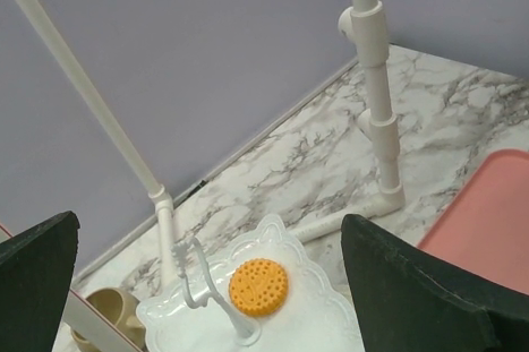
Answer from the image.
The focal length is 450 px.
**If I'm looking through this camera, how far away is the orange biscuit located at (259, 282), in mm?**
349 mm.

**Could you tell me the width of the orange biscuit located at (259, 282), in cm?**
4.8 cm.

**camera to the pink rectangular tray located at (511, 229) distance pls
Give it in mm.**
578 mm.

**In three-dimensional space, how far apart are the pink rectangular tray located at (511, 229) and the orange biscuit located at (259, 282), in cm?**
41.5 cm.

